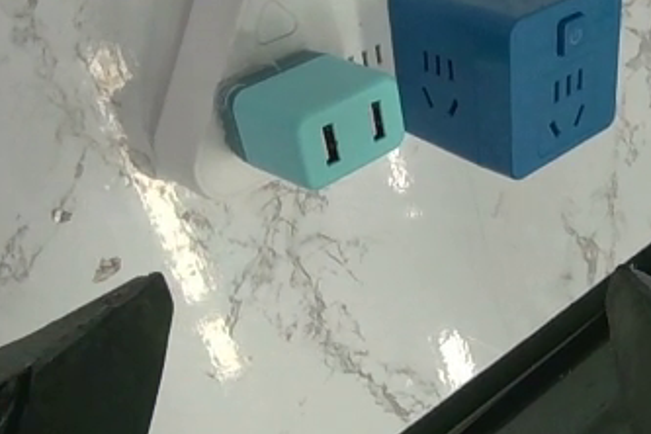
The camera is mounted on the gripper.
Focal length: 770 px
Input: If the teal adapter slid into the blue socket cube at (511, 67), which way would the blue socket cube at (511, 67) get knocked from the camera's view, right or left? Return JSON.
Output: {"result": "right"}
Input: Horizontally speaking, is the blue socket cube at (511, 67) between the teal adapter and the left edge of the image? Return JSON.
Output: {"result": "no"}
